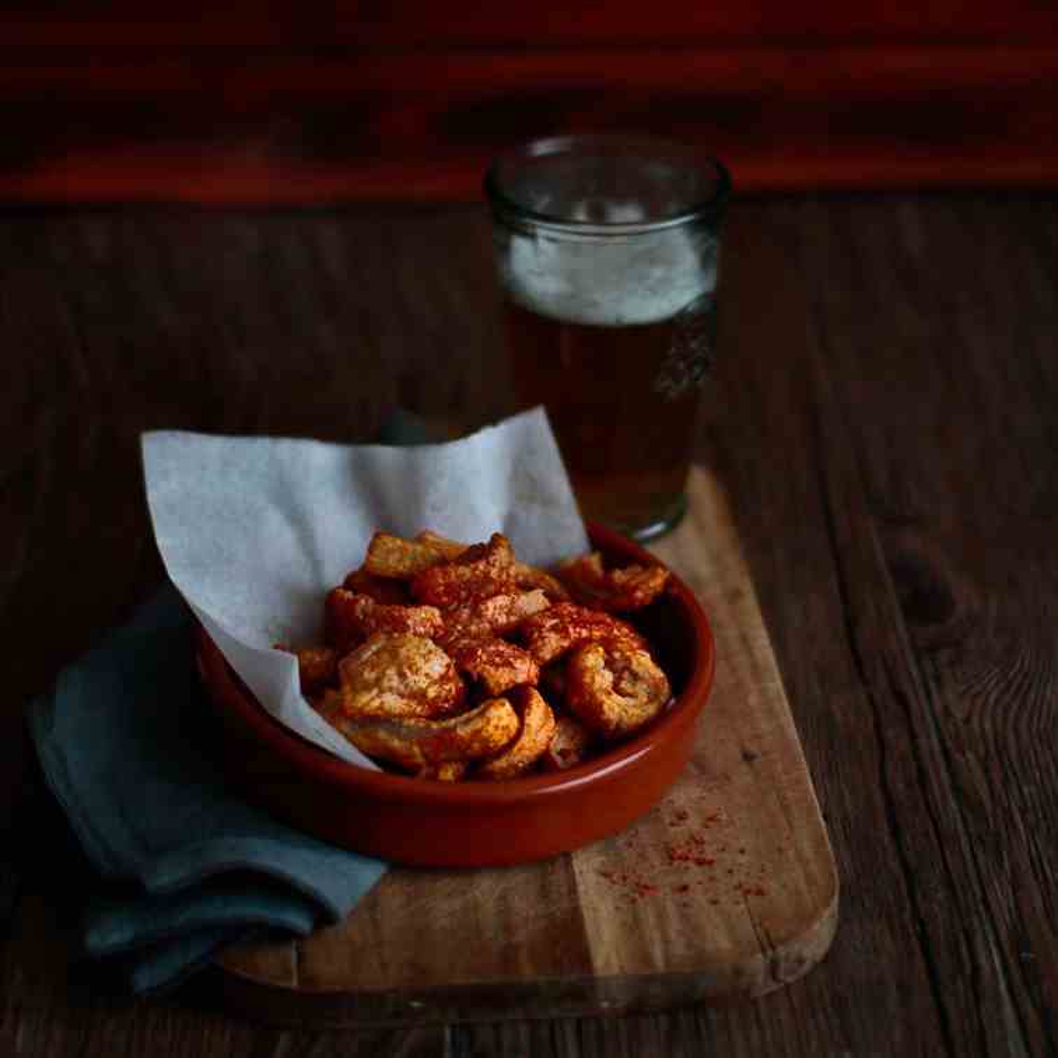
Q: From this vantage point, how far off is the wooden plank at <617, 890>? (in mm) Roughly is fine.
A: Roughly 726 mm
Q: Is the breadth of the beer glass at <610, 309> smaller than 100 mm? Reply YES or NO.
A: YES
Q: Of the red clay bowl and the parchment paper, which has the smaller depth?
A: The red clay bowl
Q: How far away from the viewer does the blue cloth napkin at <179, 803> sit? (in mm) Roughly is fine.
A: Roughly 750 mm
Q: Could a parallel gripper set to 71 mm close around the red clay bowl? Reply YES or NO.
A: NO
